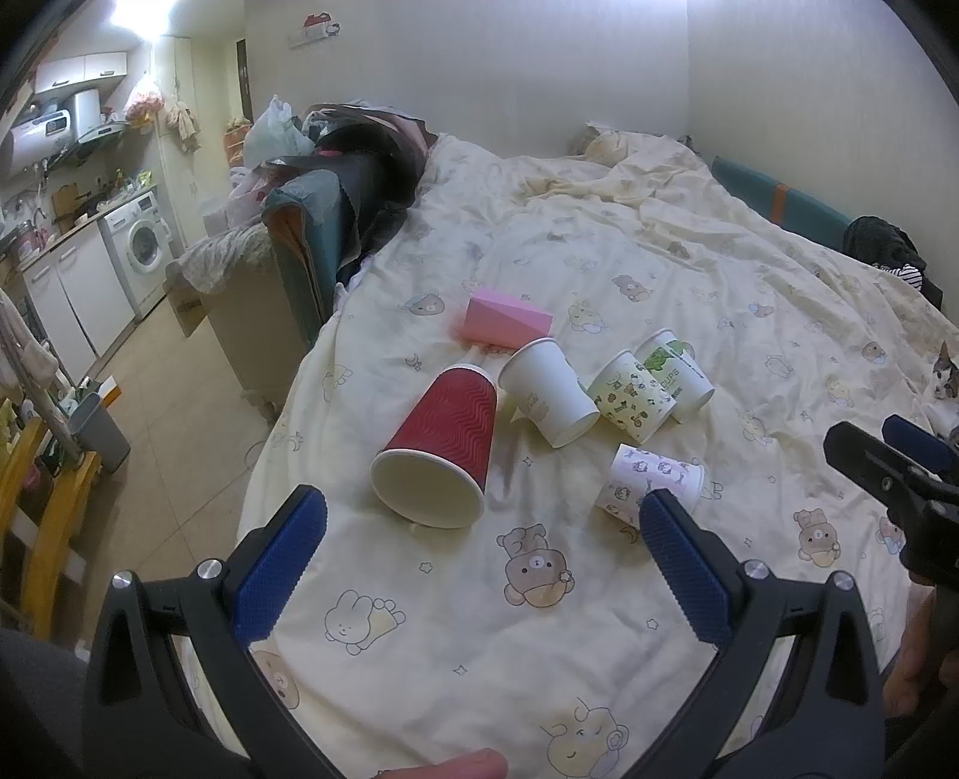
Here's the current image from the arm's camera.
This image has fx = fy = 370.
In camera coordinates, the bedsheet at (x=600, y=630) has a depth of 20.2 centimeters.
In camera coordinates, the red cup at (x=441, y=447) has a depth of 24.2 centimeters.
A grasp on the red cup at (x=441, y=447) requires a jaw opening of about 7.4 centimeters.
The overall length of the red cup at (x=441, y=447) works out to 13.3 centimeters.
